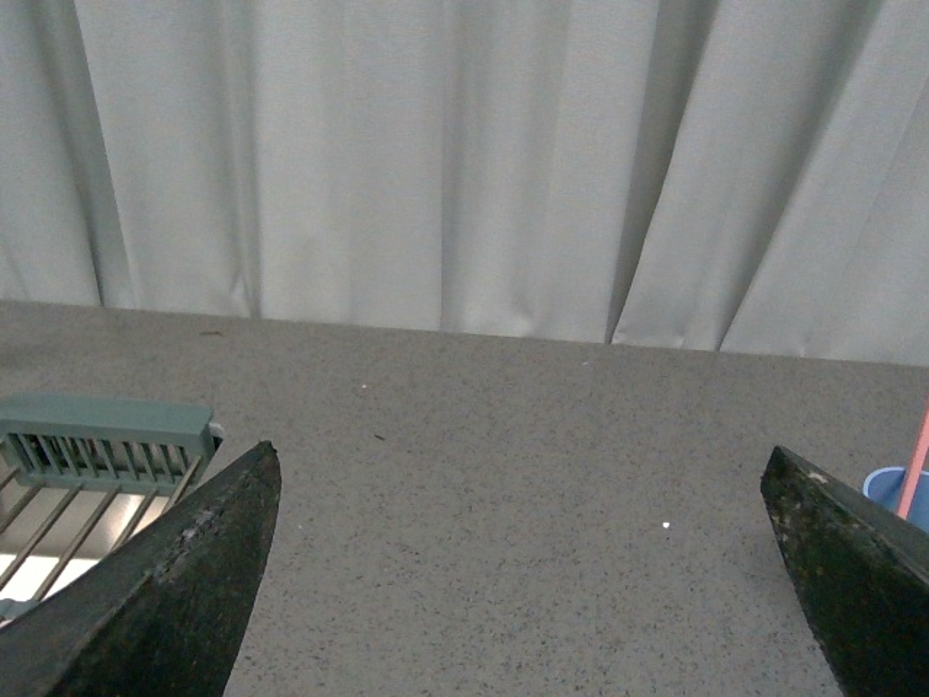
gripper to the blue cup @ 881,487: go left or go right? Right
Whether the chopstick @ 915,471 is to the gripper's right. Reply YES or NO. YES
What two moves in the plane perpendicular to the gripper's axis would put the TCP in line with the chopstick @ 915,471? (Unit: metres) Right 0.251 metres; down 0.153 metres
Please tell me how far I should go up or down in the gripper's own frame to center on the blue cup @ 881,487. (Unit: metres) Down 0.171 metres
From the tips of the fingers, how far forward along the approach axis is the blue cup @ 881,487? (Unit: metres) Around 0.183 metres
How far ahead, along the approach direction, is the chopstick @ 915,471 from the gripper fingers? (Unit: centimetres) Around 17.6 centimetres
